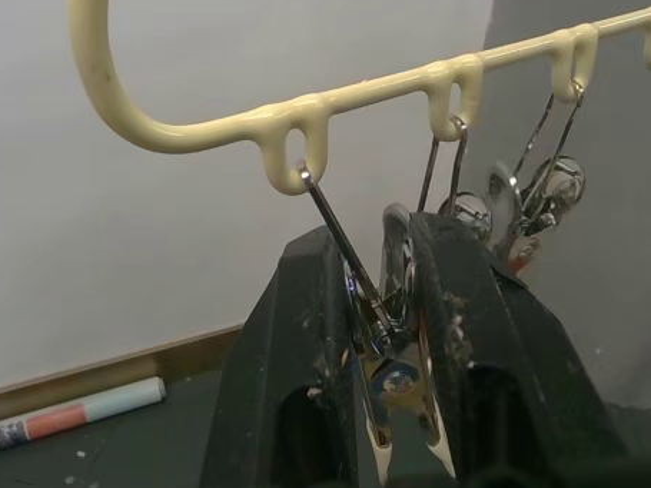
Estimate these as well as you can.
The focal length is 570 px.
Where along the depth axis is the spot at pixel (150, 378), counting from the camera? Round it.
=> 109 cm or so.
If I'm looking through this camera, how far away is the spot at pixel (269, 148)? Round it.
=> It's 10 cm away.
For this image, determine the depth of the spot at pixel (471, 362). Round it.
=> It's roughly 7 cm from the lens.
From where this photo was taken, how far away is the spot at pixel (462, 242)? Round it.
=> Close to 8 cm.
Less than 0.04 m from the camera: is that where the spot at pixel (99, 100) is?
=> No
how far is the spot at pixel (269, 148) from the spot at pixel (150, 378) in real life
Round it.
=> About 107 cm, straight-line.
